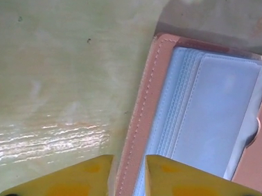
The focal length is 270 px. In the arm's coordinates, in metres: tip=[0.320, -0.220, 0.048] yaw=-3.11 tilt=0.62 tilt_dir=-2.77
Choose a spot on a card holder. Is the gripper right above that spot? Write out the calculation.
Card holder: pixel (217, 122)
Spot straight below the gripper: (87, 111)
Offset right in the image ≈ 0.075 m
Offset up in the image ≈ -0.022 m
Image right, in the arm's axes = (cos(yaw), sin(yaw)) = (cos(-3.11), sin(-3.11)) = (-1.000, -0.032)
Image up, in the arm's axes = (-sin(yaw), cos(yaw)) = (0.032, -1.000)
Move = offset right · image right + offset up · image up = 0.075 · (-1.000, -0.032) + (-0.022) · (0.032, -1.000) = (-0.076, 0.020) m
Target = tip + move = (0.320, -0.220) + (-0.076, 0.020) = (0.244, -0.200) m
Length of the move = √((-0.076)² + 0.020²) = 0.079 m
Lined up (within 0.02 m)? 0.079 ≥ 0.02, so no
